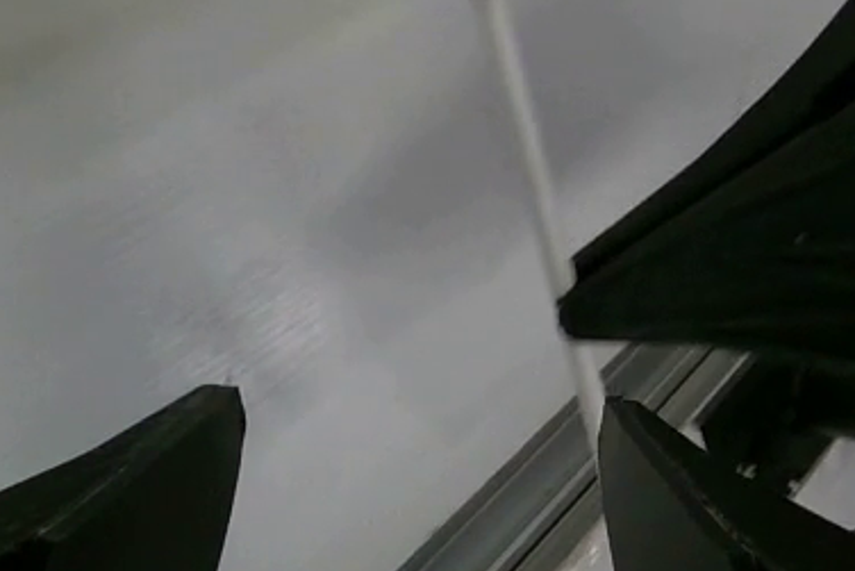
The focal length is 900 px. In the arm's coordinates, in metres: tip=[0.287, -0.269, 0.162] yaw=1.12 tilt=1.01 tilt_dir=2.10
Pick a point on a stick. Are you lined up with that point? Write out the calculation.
Stick: at (510, 64)
Where the gripper would land if lowered vertically: (93, 327)
Error right in the picture ≈ 0.167 m
Error up in the picture ≈ 0.094 m
Picture right, in the arm's axes = (cos(yaw), sin(yaw)) = (cos(1.12), sin(1.12)) = (0.436, 0.900)
Picture up, in the arm's axes = (-sin(yaw), cos(yaw)) = (-0.900, 0.436)
Move = error right × picture right + error up × picture up = 0.167 × (0.436, 0.900) + 0.094 × (-0.900, 0.436) = (-0.012, 0.191) m
New position = tip + move = (0.287, -0.269) + (-0.012, 0.191) = (0.275, -0.078) m
Length of the move = √((-0.012)² + 0.191²) = 0.191 m
Lined up (within 0.02 m)? 0.191 ≥ 0.02, so no
